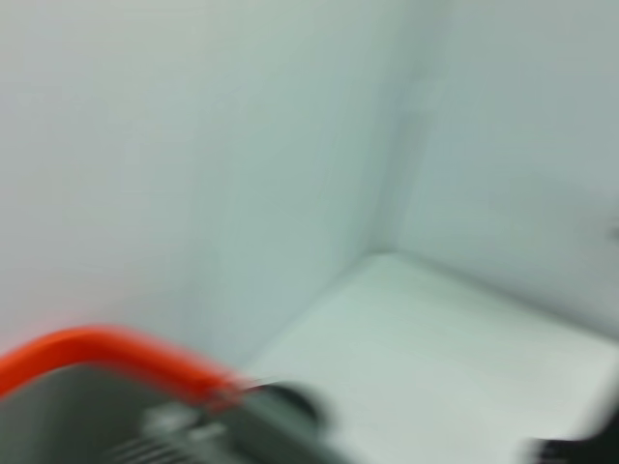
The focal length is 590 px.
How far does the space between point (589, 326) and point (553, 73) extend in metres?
0.320

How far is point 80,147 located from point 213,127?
0.383ft

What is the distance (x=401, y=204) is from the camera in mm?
811

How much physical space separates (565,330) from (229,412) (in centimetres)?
52.9

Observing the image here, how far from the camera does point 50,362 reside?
1.252 feet

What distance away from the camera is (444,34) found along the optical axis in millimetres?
687

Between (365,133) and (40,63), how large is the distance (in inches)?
16.54

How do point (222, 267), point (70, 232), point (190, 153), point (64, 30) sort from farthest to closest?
point (222, 267) → point (190, 153) → point (70, 232) → point (64, 30)

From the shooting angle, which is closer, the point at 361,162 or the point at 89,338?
the point at 89,338

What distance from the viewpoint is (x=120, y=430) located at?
41.0cm

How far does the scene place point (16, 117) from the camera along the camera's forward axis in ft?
1.024

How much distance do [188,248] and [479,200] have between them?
42.2 cm

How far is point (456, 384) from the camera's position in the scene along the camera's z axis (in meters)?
0.640

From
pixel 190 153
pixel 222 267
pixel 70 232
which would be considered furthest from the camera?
pixel 222 267

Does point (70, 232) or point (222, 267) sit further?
point (222, 267)

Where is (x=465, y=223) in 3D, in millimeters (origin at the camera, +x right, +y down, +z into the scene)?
(214, -16, 776)

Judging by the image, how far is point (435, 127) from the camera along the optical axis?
2.424 feet

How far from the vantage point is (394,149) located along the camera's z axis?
30.01 inches

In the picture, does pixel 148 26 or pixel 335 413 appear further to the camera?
pixel 335 413

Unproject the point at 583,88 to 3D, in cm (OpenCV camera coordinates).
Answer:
(30.0, -15.8, 63.7)

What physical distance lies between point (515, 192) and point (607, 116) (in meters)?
0.133

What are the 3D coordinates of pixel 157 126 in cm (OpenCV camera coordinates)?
(-9.8, -7.4, 39.8)

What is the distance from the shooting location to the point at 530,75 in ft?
2.160
